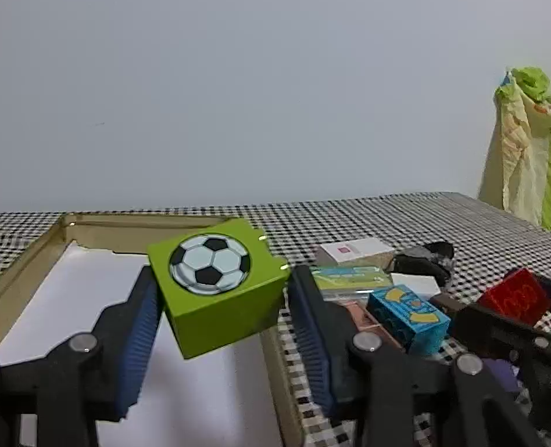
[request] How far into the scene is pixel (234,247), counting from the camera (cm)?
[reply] Close to 11.8 centimetres.
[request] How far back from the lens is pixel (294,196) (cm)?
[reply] Its depth is about 58.2 centimetres.
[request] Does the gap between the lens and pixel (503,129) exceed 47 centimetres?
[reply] yes
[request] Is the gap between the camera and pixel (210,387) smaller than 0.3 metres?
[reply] yes
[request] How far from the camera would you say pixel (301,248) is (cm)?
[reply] It's 40.7 centimetres away.
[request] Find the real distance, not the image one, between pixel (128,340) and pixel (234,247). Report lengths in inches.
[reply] Best guess: 2.0 inches.
